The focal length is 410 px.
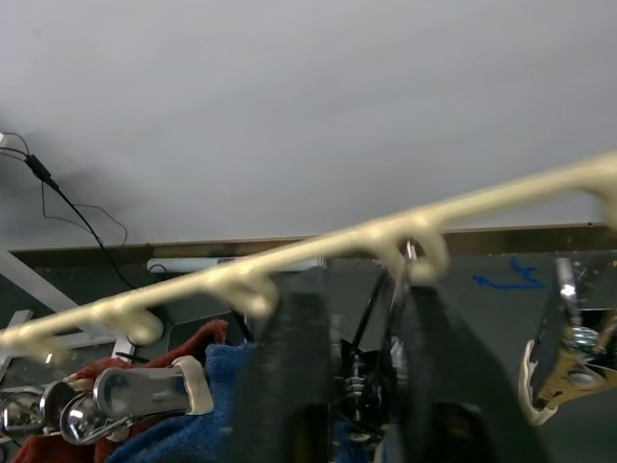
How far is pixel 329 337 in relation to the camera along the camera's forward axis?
0.074 m

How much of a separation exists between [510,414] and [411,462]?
1.8 centimetres

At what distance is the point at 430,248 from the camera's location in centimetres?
8.8

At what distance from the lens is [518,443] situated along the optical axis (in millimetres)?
59

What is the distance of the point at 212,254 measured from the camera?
1.237m

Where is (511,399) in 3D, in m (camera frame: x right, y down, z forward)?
(0.033, 0.027, 0.065)

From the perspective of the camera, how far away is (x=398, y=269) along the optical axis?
89 mm

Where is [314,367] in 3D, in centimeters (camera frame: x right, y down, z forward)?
(0.1, 2.2, 6.7)

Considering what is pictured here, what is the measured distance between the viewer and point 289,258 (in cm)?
10.2

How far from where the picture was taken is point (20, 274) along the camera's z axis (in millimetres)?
918

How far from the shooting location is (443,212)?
0.305 feet

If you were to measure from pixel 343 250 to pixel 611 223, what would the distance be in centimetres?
5.6

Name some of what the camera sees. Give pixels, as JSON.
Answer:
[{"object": "red sock", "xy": [55, 444]}]

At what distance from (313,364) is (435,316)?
0.026 m
